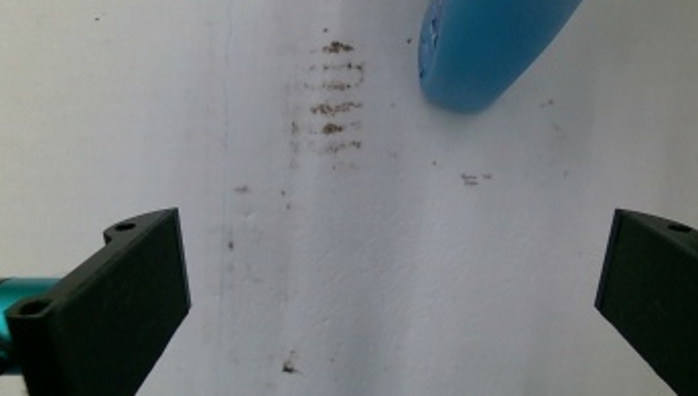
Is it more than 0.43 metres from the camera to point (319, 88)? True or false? false
